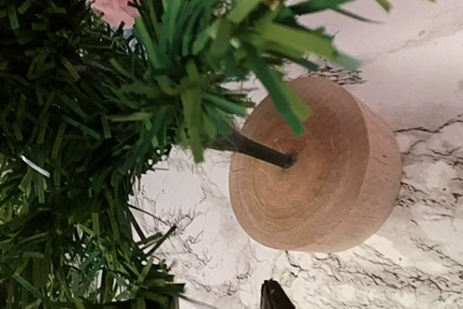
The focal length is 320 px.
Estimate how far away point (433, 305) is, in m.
0.131
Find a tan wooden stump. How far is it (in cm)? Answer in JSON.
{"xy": [323, 204], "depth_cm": 16.1}
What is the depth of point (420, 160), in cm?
16.6
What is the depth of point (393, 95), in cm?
19.4
